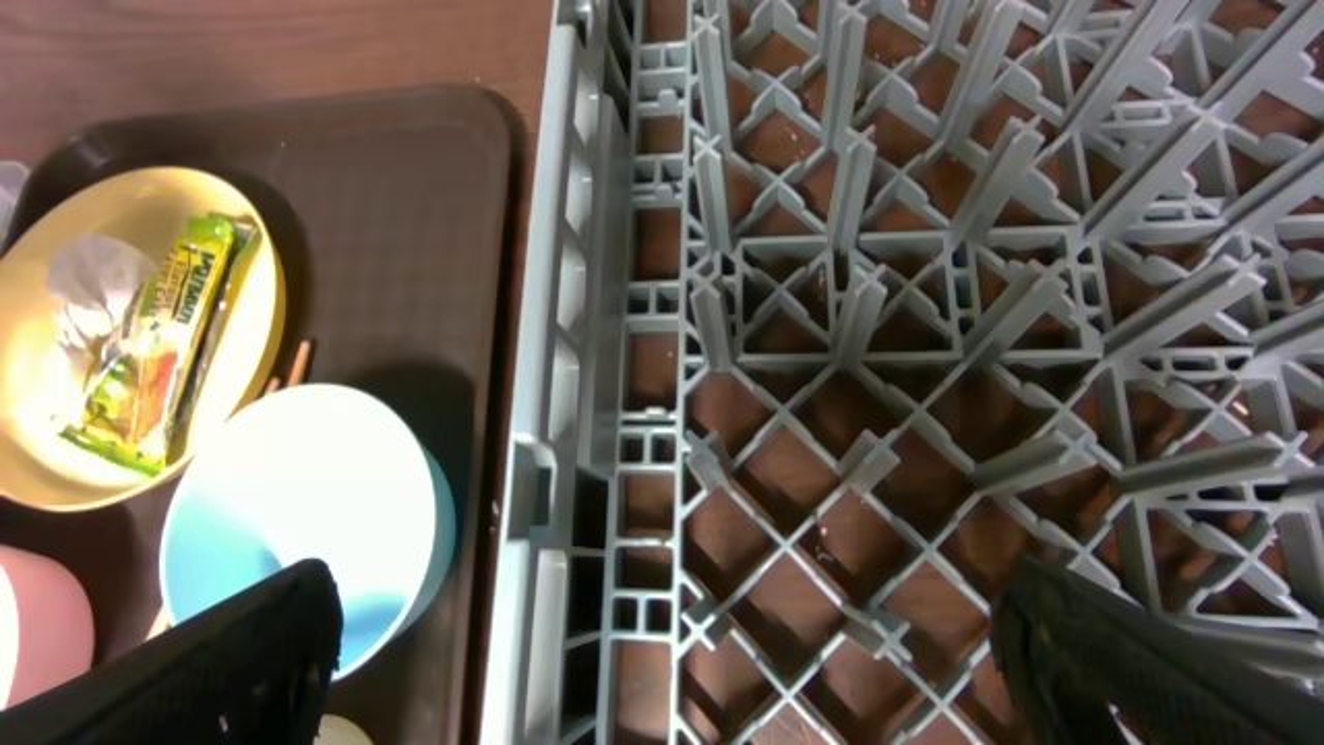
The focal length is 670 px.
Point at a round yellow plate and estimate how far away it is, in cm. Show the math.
Location: (135, 207)
Edges: (142, 170), (142, 491)
Size in pixels = 491 - 170 = 321 px
True size ~ 17.3 cm
Distance = focal length * true size / size in pixels = 670 * 17.3 / 321 = 36.1 cm
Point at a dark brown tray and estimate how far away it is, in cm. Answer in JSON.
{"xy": [369, 174], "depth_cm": 36.5}
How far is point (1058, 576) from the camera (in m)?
0.08
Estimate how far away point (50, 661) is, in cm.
28.7
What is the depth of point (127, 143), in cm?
39.3
